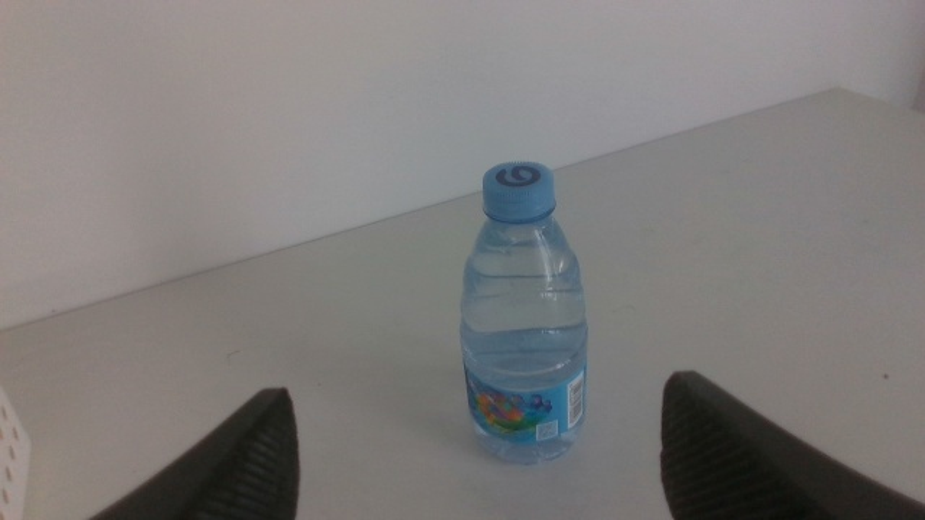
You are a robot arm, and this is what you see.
1. How far does the bottle sit from the gripper fingertips? Answer in a sentence.
The fingertips are 188 mm from the bottle.
